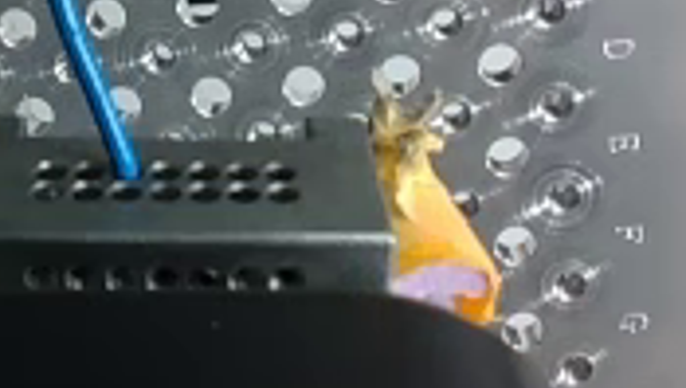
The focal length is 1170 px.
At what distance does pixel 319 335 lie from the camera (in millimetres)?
86

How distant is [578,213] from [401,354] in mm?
181

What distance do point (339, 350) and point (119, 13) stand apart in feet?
0.571

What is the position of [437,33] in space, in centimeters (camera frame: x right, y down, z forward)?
(1.9, -3.3, 24.6)

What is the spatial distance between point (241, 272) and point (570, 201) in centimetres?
16.3

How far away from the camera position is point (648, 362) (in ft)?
0.891

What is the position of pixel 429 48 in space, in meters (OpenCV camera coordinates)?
(0.018, -0.030, 0.247)

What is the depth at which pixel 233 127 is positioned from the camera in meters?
0.254

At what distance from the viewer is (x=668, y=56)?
24.7 centimetres

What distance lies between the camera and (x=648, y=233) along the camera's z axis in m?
0.261

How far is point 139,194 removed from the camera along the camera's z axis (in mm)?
110

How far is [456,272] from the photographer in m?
0.118

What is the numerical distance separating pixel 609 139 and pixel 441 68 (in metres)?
0.037

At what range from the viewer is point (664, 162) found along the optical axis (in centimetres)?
25.5

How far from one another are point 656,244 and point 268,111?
86 mm

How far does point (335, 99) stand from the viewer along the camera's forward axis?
25.2 centimetres

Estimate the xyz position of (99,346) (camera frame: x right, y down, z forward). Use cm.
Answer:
(-1.7, 1.1, 8.2)
